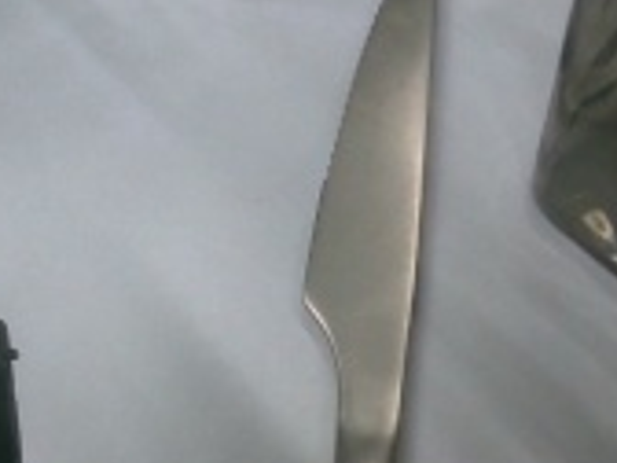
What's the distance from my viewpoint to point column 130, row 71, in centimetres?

18.6

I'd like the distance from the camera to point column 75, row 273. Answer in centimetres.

16.2

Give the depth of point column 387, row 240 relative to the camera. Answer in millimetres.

154

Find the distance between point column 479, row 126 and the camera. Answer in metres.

0.168

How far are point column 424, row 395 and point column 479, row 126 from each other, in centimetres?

6.0

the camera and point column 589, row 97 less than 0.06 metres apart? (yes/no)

no

